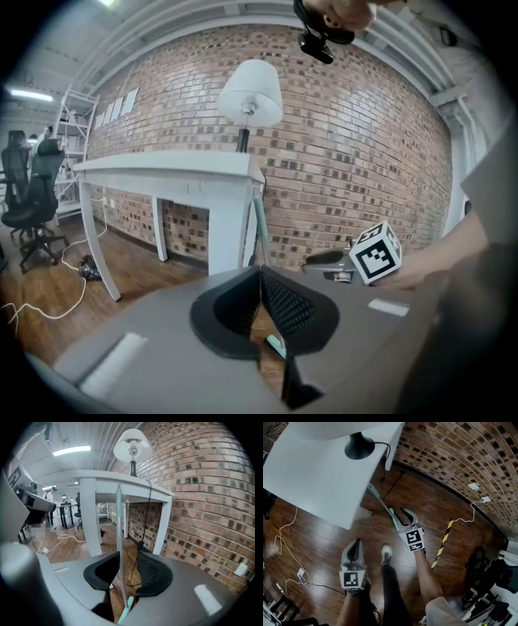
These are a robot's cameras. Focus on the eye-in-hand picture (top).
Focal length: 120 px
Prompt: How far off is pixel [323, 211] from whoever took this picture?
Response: 75.8 centimeters from the camera.

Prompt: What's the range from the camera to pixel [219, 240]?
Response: Around 17.5 centimeters.

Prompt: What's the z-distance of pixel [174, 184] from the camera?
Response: It's about 16.7 centimeters away.

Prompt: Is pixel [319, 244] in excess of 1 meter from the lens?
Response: Nope.

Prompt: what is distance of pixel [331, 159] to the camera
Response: That's 69.5 centimeters.

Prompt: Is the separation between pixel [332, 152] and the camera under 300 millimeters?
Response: Nope.

